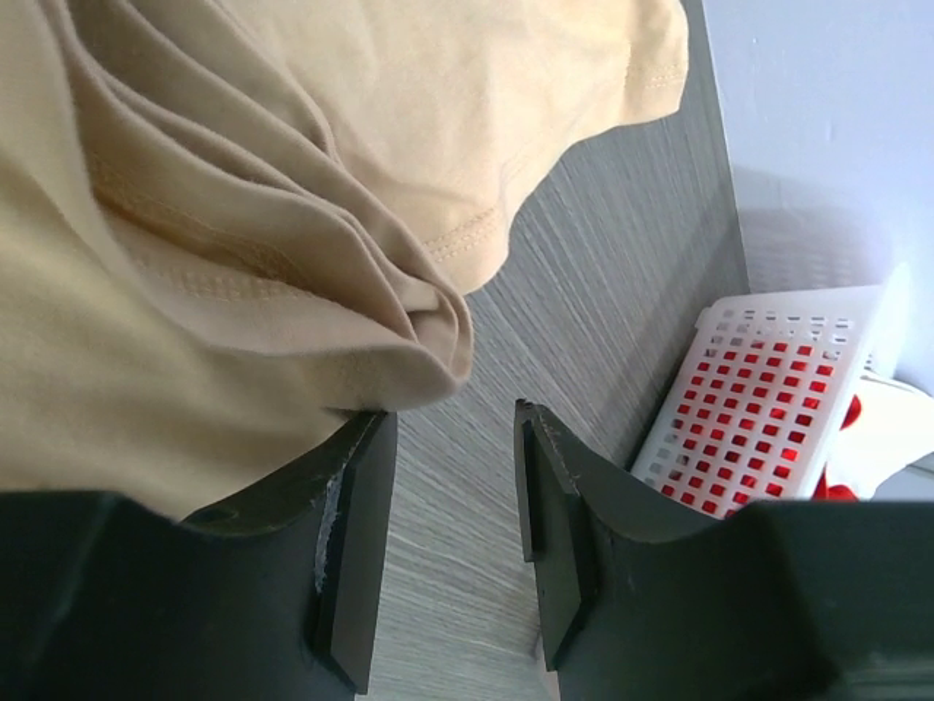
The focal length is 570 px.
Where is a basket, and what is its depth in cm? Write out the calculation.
Pixel: (753, 409)
Opposite edges: (689, 350), (843, 418)
Size in the image = sqrt((843 - 689)^2 + (418 - 350)^2) = 168 px
Actual size: about 10.5 cm
Distance from the camera = focal length * actual size / size in the image = 570 * 10.5 / 168 = 35.6 cm
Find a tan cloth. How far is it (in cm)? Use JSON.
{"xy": [257, 196], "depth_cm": 11.8}
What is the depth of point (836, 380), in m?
0.303
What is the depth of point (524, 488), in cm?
13.8
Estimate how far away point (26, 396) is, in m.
0.111
